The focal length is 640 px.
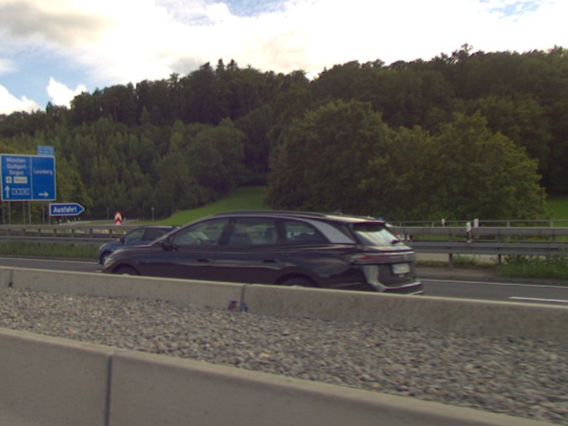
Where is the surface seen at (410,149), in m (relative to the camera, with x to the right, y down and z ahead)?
(7.77, -3.93, 42.95)

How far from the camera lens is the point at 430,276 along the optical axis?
722 cm

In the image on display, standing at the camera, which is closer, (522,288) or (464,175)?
(522,288)

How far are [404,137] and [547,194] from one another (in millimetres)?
8613

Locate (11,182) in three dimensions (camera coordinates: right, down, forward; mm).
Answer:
(-24554, -2694, 54888)

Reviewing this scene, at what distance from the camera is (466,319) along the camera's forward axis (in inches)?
187

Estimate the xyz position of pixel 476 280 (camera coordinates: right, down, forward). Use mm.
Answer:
(1954, 682, 7175)

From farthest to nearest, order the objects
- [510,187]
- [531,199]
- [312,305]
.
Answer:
[531,199] > [510,187] > [312,305]

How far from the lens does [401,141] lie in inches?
1711

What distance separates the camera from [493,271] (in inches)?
271

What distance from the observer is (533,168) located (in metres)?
39.5

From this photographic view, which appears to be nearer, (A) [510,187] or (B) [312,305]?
(B) [312,305]

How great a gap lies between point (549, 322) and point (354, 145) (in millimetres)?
39637

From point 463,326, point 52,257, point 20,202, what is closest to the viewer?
point 463,326

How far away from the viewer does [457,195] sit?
40062 millimetres

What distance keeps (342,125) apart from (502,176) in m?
10.5

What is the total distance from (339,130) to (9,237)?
76.8ft

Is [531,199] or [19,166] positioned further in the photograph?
[19,166]

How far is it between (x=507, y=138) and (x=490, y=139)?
1.69 m

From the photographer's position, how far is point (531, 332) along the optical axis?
4533mm

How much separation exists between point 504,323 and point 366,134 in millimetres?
39489

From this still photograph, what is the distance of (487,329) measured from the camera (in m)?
4.65

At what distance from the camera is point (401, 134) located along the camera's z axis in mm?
42832
